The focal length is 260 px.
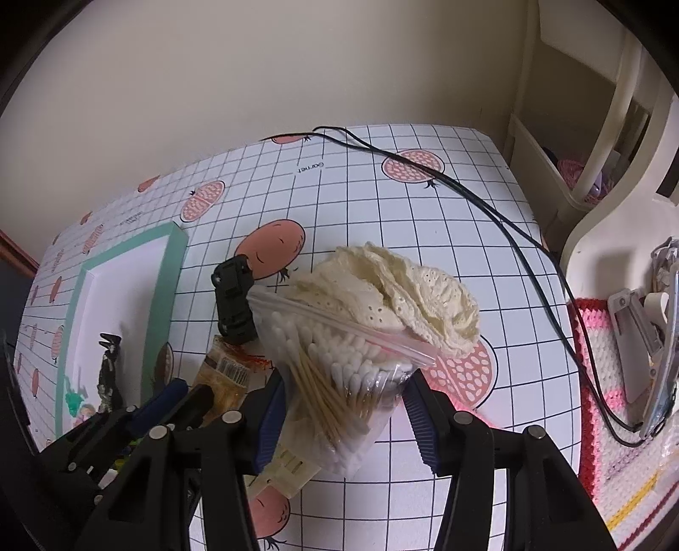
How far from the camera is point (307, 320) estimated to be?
0.109m

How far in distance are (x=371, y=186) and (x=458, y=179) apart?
85 mm

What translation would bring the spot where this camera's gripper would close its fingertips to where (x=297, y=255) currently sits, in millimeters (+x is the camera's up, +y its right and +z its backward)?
(66, -38, -88)

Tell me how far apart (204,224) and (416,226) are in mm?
238

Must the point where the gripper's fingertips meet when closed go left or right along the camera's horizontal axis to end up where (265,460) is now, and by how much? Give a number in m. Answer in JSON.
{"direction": "left", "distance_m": 0.024}

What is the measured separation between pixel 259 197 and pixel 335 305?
0.686 feet

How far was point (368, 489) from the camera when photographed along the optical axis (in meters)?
0.128

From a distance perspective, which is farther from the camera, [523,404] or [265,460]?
[523,404]

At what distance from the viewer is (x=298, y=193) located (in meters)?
0.255

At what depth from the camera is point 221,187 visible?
302 mm

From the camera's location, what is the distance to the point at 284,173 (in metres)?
0.278

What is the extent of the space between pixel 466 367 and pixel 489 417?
3.7 cm

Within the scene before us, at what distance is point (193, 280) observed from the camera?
24.1 centimetres

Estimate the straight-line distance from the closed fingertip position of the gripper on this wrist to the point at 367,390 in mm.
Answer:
30

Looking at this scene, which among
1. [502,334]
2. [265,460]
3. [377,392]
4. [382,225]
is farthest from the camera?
[382,225]

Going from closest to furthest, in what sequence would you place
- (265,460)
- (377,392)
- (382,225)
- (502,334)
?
(265,460), (377,392), (502,334), (382,225)

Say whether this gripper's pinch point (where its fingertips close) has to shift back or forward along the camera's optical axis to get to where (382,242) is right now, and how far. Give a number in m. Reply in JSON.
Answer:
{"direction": "forward", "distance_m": 0.074}

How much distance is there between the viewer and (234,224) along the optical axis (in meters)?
0.260

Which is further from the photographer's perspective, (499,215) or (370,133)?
(370,133)

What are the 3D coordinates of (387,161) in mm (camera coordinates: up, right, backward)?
(134, 49, -245)

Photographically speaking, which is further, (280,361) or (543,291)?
(543,291)

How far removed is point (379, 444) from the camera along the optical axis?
140 mm

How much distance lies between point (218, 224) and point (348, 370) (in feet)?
0.803

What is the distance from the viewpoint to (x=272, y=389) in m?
0.092

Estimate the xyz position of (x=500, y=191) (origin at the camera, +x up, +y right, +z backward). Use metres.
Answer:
(0.091, 0.147, -0.194)

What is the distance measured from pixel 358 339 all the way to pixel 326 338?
1.3 cm

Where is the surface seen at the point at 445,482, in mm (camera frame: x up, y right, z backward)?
(-118, 65, -118)
